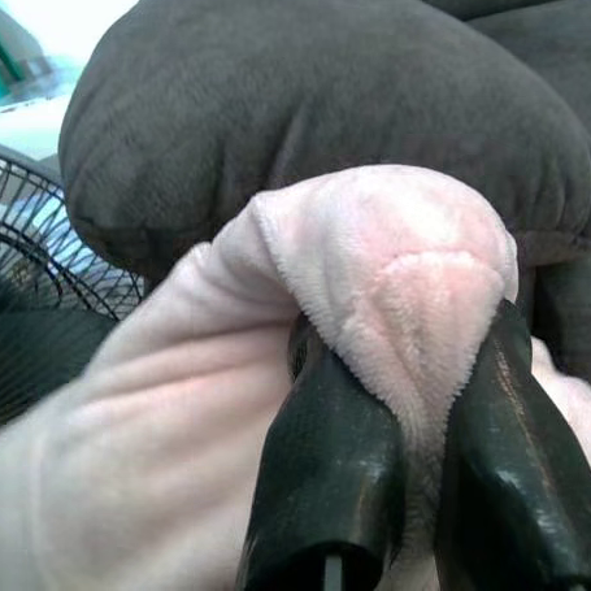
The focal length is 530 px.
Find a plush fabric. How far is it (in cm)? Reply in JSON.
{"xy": [246, 81], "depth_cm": 18.8}
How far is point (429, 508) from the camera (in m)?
0.07
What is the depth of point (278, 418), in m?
0.06
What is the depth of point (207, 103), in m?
0.19
